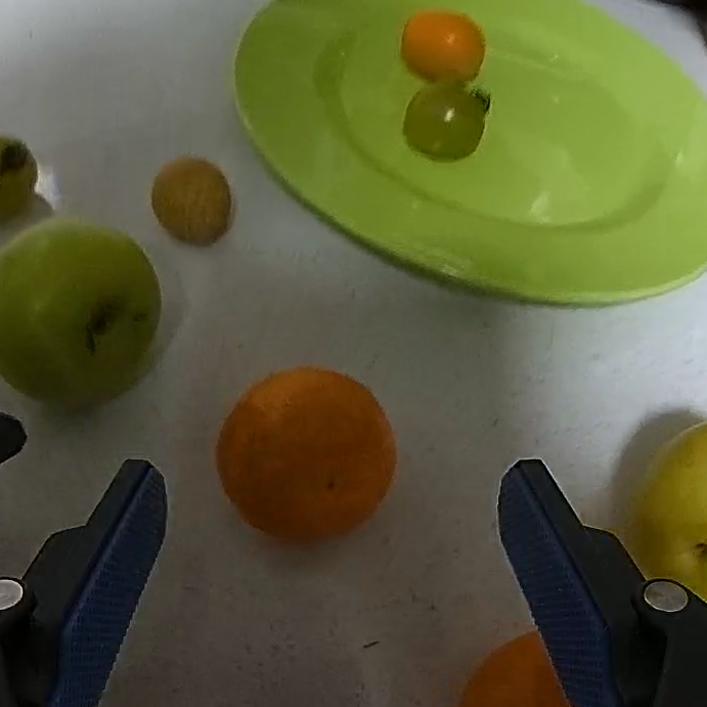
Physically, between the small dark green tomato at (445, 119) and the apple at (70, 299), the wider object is the apple.
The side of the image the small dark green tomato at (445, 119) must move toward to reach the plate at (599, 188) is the right.
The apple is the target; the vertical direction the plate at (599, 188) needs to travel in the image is down.
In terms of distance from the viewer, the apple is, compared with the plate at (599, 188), closer.
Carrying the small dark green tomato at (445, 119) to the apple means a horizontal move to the left in the frame.
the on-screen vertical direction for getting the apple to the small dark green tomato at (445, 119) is up
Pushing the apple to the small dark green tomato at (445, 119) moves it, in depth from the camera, farther
